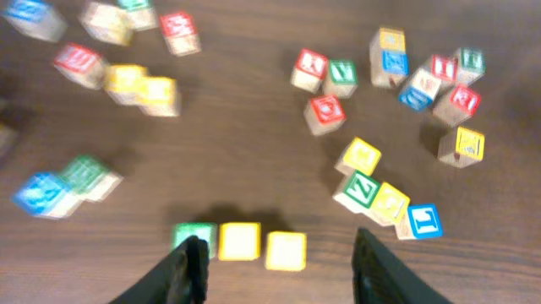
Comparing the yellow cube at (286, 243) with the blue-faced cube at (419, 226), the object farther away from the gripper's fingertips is the blue-faced cube.
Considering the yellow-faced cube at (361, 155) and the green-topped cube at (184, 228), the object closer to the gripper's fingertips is the green-topped cube.
